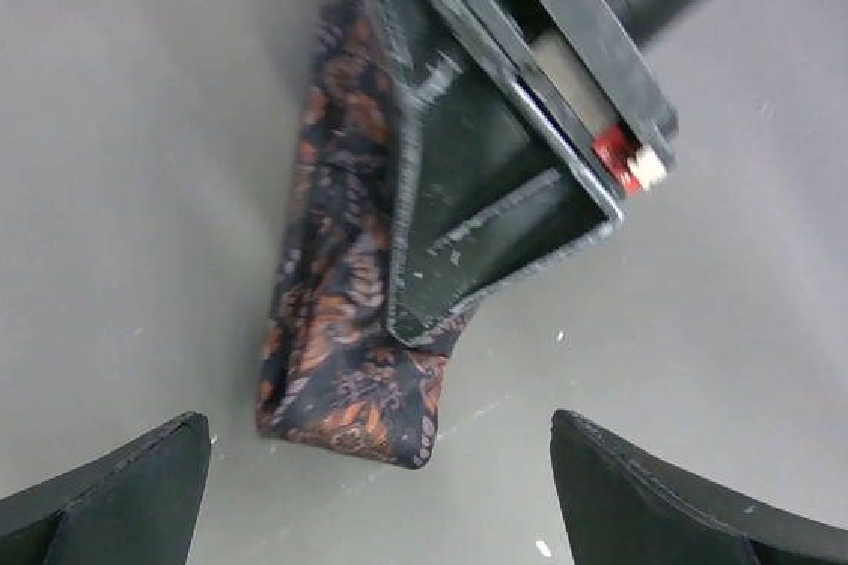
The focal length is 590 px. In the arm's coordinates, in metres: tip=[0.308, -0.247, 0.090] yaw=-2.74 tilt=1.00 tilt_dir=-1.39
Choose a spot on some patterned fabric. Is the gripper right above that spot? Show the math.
Patterned fabric: pixel (344, 389)
Going straight down, the gripper lands at: (333, 423)
Gap right in the picture: about 0.003 m
Gap up in the picture: about 0.011 m
Picture right, in the arm's axes = (cos(yaw), sin(yaw)) = (cos(-2.74), sin(-2.74)) = (-0.920, -0.391)
Picture up, in the arm's axes = (-sin(yaw), cos(yaw)) = (0.391, -0.920)
Move = gap right * picture right + gap up * picture up = 0.003 * (-0.920, -0.391) + 0.011 * (0.391, -0.920) = (0.002, -0.011) m
New position = tip + move = (0.308, -0.247) + (0.002, -0.011) = (0.310, -0.258) m
Length of the move = sqrt(0.002^2 + (-0.011)^2) = 0.011 m
Lined up (within 0.02 m)? 0.011 < 0.02, so yes
